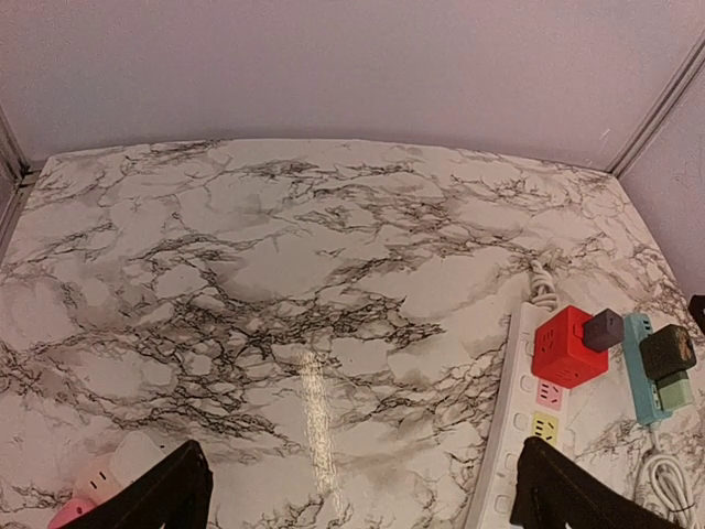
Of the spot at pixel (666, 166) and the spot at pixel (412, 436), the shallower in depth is the spot at pixel (412, 436).
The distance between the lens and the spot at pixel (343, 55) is 44.4cm.
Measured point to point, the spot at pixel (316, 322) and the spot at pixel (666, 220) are 74.2cm apart.
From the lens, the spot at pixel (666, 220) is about 59.4cm away.
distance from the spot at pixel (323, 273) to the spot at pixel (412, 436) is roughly 19.6cm
